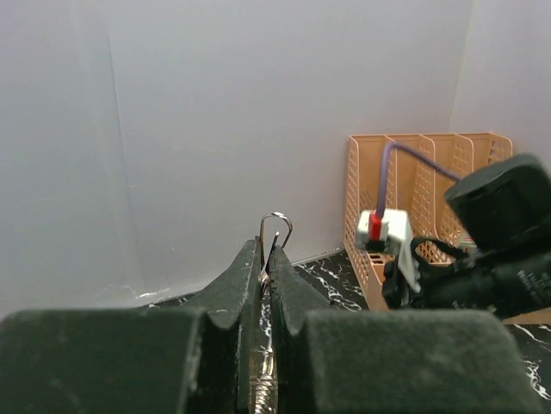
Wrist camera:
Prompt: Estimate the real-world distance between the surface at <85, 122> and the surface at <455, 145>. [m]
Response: About 0.755 m, straight-line.

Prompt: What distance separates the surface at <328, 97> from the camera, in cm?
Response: About 72.4 cm.

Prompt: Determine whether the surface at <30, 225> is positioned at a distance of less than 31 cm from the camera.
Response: No.

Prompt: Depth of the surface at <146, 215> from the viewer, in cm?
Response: About 64.3 cm.

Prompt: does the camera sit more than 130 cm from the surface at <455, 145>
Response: No.

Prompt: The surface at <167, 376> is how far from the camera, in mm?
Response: Somewhere near 30 mm.

